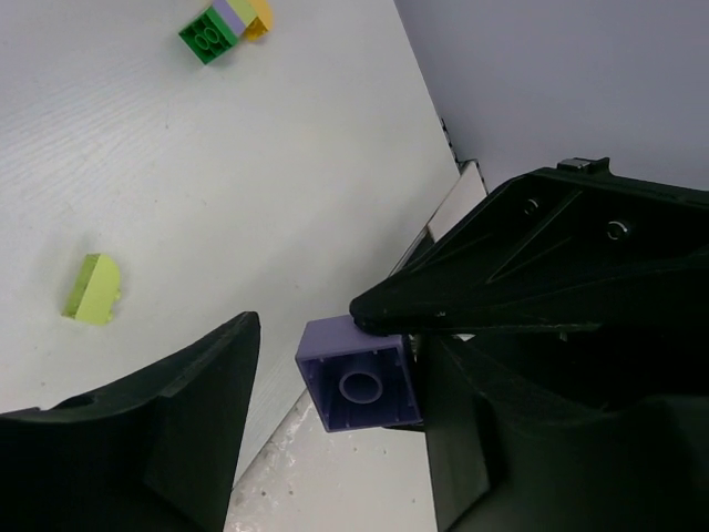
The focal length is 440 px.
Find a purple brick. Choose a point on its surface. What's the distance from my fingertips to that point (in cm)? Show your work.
Where the fingertips would meet: at (334, 322), depth ≈ 14.9 cm
Purple brick: at (356, 371), depth ≈ 12.5 cm
Ahead = object depth − fingertip depth = 12.5 − 14.9 = -2.4 cm
Right of the fingertips ≈ 0.7 cm
Down from the fingertips ≈ 1.2 cm
Distance = √(ahead² + right² + down²) = √((-2.4)² + 0.7² + 1.2²) = 2.8 cm
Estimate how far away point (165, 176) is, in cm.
35.4
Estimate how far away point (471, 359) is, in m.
0.10
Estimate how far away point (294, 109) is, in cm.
45.1
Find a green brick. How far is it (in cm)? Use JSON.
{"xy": [207, 36], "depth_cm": 34.9}
